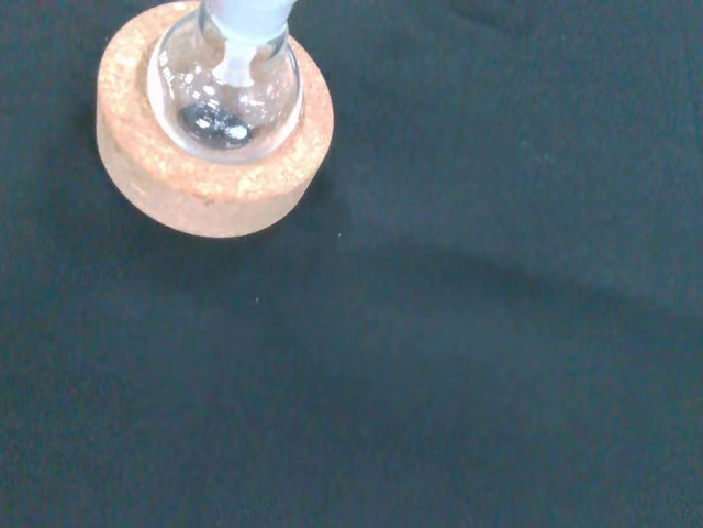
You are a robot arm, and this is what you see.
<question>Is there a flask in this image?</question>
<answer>yes</answer>
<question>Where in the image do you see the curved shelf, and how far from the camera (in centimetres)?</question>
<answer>This image doesn't seem to have a curved shelf in it.</answer>
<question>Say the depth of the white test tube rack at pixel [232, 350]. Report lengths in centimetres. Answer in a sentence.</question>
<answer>I can't tell, because I don't see any white test tube rack.</answer>
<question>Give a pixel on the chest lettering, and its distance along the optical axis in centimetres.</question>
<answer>I can't spot any chest lettering.</answer>
